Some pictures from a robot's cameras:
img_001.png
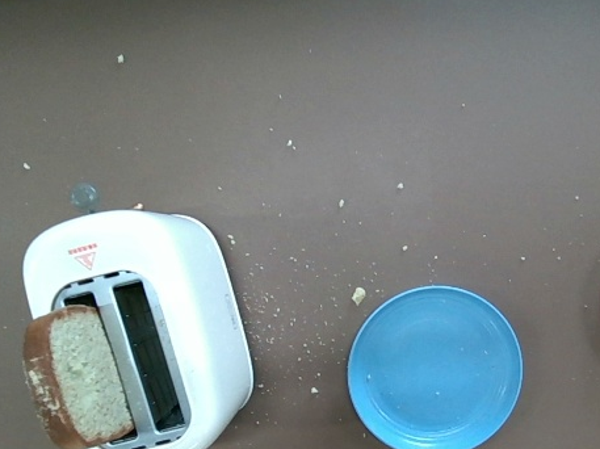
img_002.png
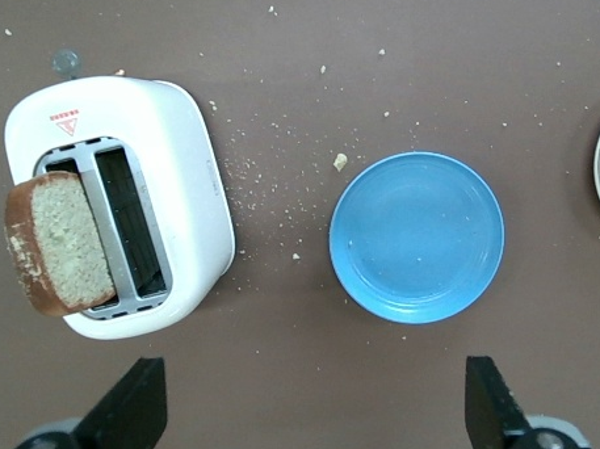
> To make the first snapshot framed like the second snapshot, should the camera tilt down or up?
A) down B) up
A
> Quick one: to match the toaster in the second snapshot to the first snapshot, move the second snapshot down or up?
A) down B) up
A
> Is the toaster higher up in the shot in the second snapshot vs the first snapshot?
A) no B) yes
B
